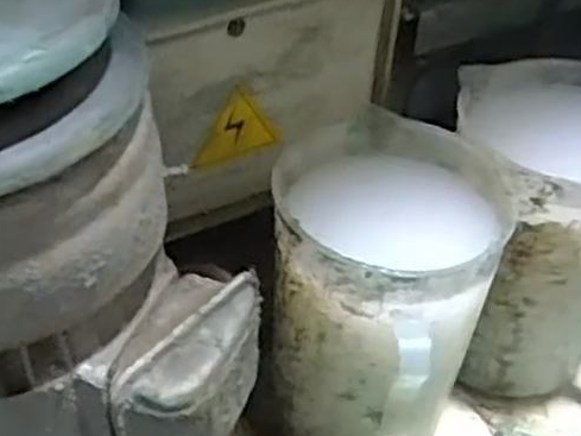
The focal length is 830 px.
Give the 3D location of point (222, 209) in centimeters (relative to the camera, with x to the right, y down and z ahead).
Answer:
(-5.1, -0.6, 61.8)

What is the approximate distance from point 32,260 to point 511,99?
360 millimetres

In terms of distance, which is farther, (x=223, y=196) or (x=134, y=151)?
(x=223, y=196)

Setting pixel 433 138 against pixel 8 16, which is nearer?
pixel 8 16

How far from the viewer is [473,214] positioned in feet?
1.732

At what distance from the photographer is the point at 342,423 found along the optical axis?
1.674ft

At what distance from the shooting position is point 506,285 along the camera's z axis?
53.1 cm

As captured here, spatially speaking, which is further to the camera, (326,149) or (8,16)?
(326,149)

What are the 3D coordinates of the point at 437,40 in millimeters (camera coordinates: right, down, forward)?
(116, -141, 691)

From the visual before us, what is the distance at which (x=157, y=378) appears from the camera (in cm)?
37.0

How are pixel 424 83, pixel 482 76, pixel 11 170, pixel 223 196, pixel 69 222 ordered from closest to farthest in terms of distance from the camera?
pixel 11 170
pixel 69 222
pixel 482 76
pixel 223 196
pixel 424 83

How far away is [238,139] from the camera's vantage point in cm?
58.7

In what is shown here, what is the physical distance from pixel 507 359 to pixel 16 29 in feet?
1.324

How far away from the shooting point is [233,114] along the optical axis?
57.3 centimetres

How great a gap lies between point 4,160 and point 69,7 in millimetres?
63

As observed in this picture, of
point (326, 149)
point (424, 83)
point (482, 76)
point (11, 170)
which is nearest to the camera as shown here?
point (11, 170)

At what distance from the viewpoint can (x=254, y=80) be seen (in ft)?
1.863

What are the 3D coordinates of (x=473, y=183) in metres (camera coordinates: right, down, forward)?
(0.105, -0.020, 0.501)

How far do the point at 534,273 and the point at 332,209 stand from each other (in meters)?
0.127

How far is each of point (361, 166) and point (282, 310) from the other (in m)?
0.103

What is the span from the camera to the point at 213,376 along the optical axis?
38.2 cm

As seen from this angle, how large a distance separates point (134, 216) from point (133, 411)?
0.090 metres

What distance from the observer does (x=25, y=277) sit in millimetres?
314
